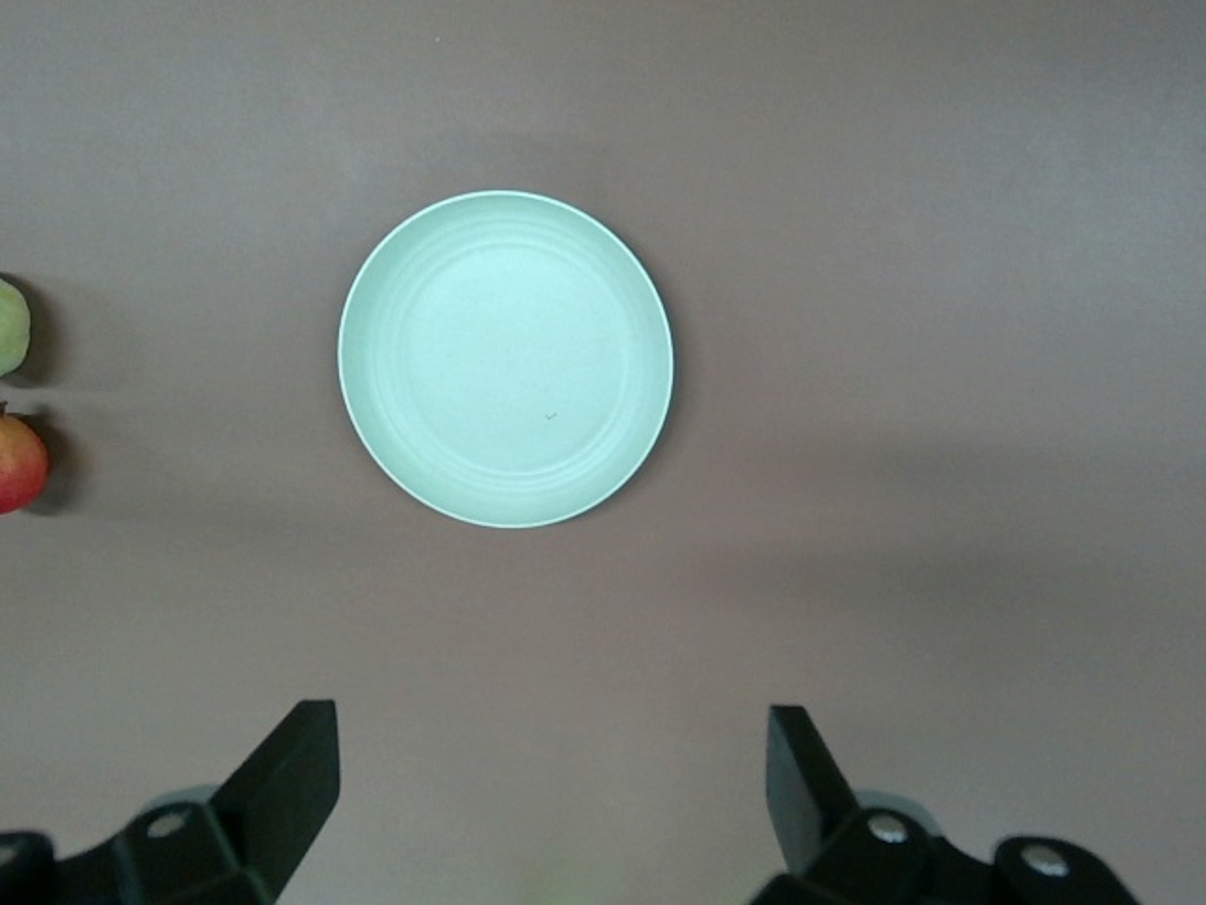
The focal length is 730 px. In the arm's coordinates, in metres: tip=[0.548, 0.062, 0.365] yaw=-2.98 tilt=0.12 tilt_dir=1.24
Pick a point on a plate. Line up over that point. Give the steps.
Plate: at (509, 353)
Spot straight below the gripper: (614, 430)
Gap right in the picture ~ -0.073 m
Gap up in the picture ~ 0.054 m
Picture right, in the arm's axes = (cos(yaw), sin(yaw)) = (cos(-2.98), sin(-2.98)) = (-0.987, -0.161)
Picture up, in the arm's axes = (-sin(yaw), cos(yaw)) = (0.161, -0.987)
Move = gap right * picture right + gap up * picture up = -0.073 * (-0.987, -0.161) + 0.054 * (0.161, -0.987) = (0.081, -0.042) m
Goal = tip + move = (0.548, 0.062) + (0.081, -0.042) = (0.629, 0.020) m
Length of the move = sqrt(0.081**2 + (-0.042)**2) = 0.091 m
Lined up before moving (within 0.02 m)? 0.091 >= 0.02, so no
